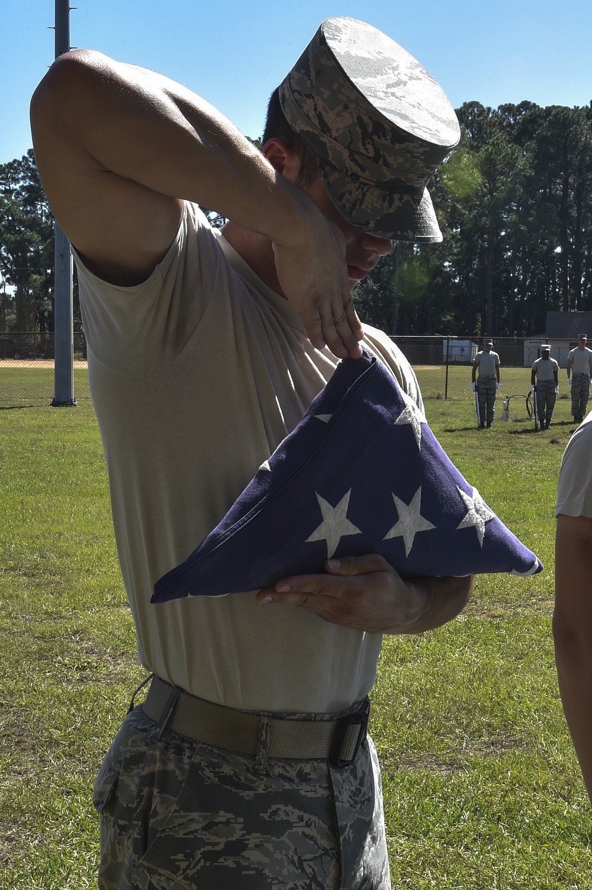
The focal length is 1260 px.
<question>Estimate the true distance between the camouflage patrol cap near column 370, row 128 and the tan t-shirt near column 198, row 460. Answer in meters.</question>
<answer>Roughly 0.37 metres</answer>
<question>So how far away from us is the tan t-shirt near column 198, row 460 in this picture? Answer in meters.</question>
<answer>Roughly 1.23 metres</answer>
